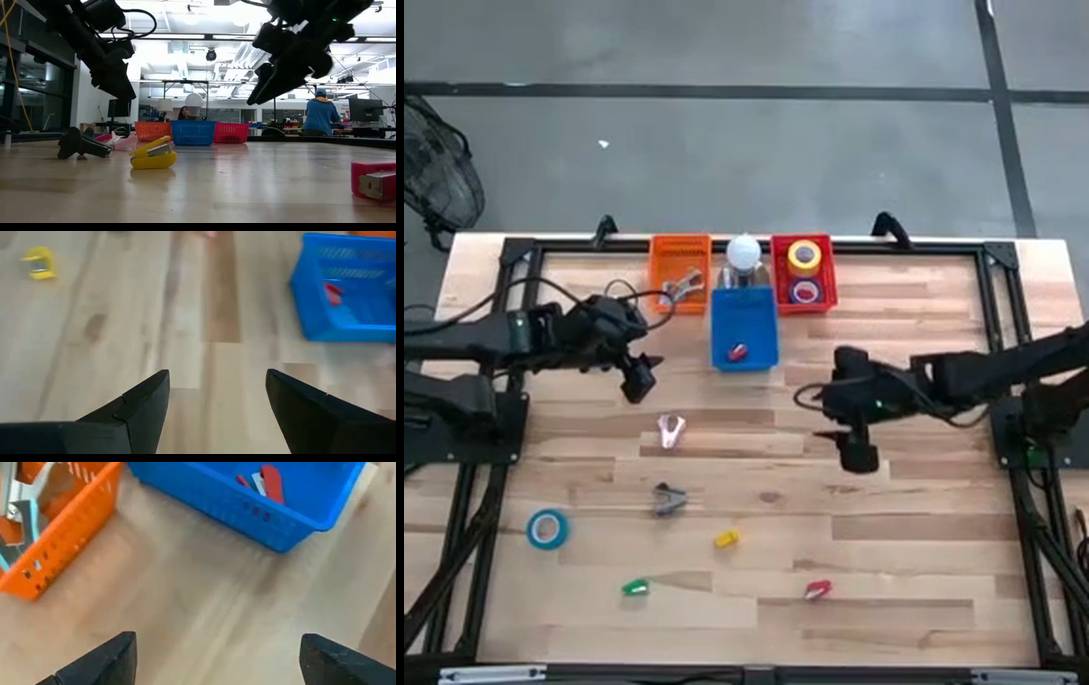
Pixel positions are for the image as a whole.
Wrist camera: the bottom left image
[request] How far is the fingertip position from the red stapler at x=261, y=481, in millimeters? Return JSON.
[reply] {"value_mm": 174}
